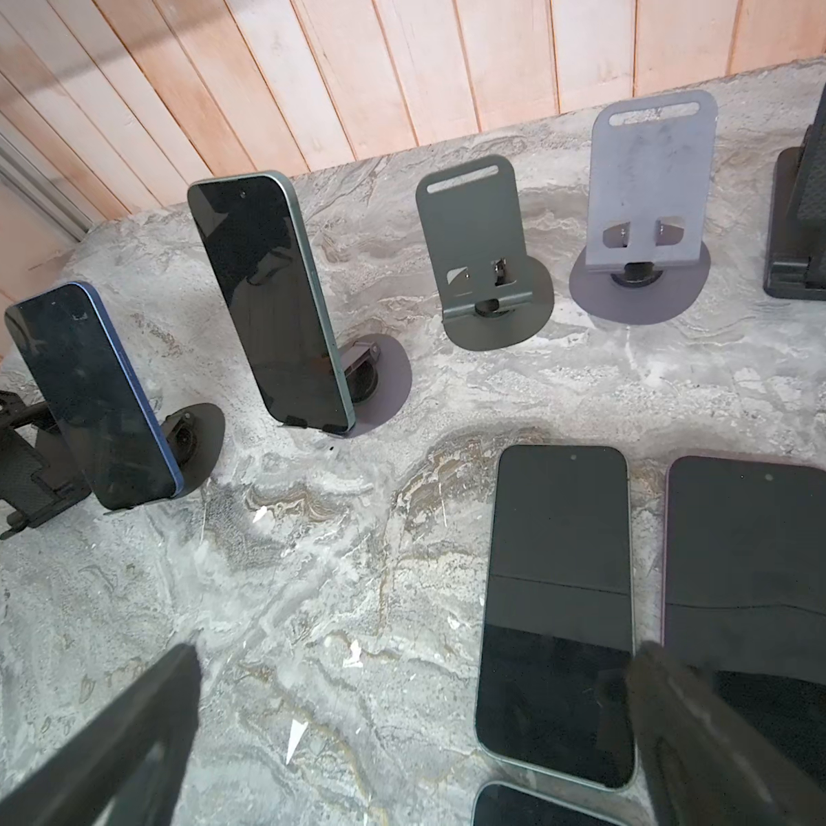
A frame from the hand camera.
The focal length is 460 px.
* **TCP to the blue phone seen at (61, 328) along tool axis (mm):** 229
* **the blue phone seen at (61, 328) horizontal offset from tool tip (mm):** 236 left
